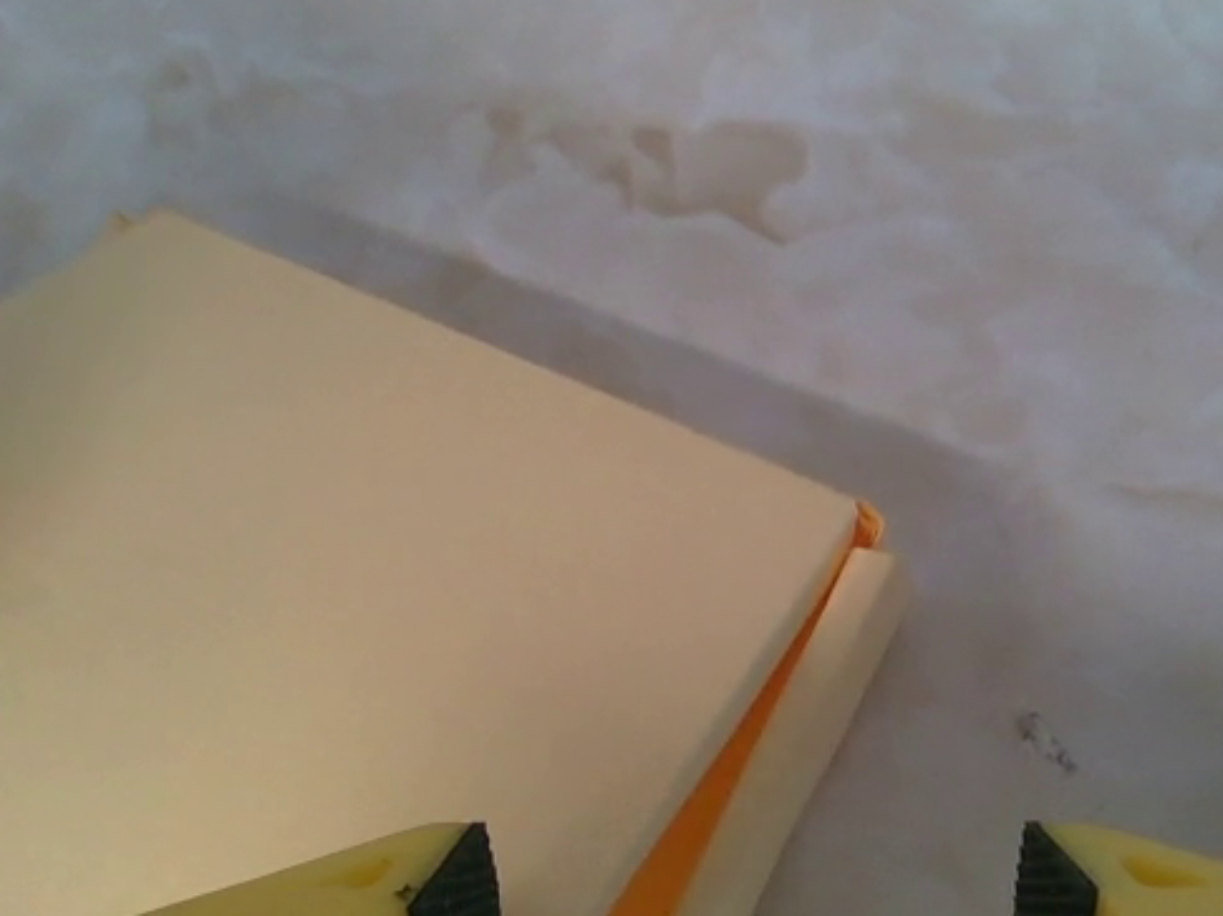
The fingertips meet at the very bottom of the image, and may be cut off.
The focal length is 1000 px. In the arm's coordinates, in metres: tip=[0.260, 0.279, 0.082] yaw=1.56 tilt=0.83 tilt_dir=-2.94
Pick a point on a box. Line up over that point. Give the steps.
Box: pixel (326, 591)
Going straight down, the gripper lands at: (851, 868)
Offset right in the image ~ -0.056 m
Offset up in the image ~ 0.032 m
Image right, in the arm's axes = (cos(yaw), sin(yaw)) = (cos(1.56), sin(1.56)) = (0.011, 1.000)
Image up, in the arm's axes = (-sin(yaw), cos(yaw)) = (-1.000, 0.011)
Move = offset right * image right + offset up * image up = -0.056 * (0.011, 1.000) + 0.032 * (-1.000, 0.011) = (-0.033, -0.056) m
Target = tip + move = (0.260, 0.279) + (-0.033, -0.056) = (0.227, 0.223) m
Length of the move = sqrt((-0.033)**2 + (-0.056)**2) = 0.065 m
Already lined up (within 0.02 m)? 0.065 >= 0.02, so no
